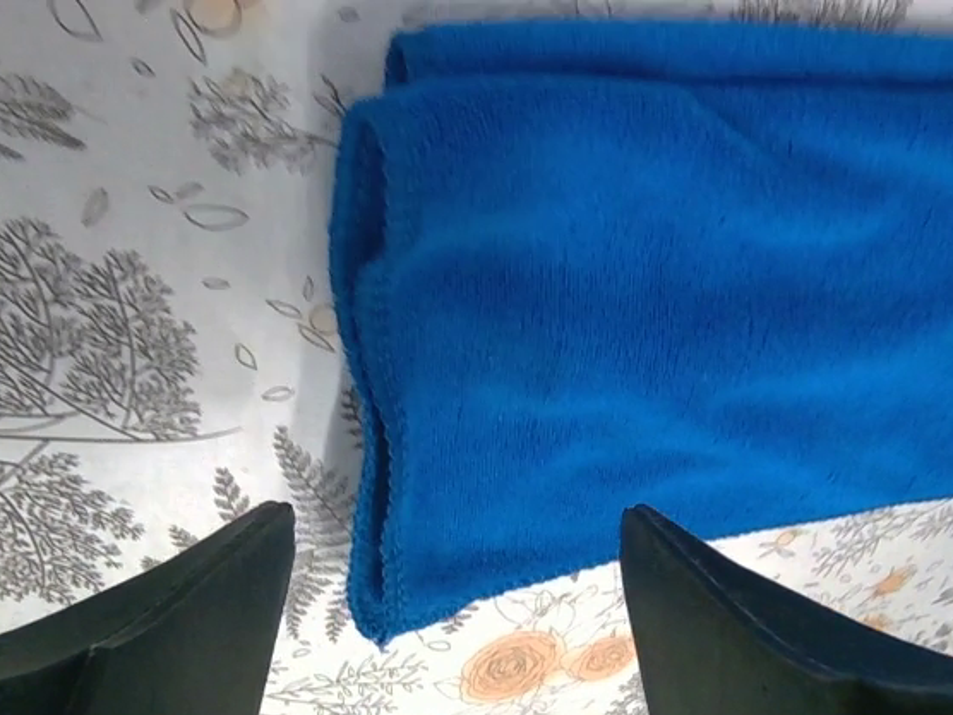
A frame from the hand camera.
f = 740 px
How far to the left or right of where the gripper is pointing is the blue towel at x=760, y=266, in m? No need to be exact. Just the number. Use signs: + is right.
0.07
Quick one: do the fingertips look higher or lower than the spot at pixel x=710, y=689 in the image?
higher
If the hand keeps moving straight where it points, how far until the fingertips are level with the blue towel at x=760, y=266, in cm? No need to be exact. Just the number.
6
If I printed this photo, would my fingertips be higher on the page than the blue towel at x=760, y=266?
no
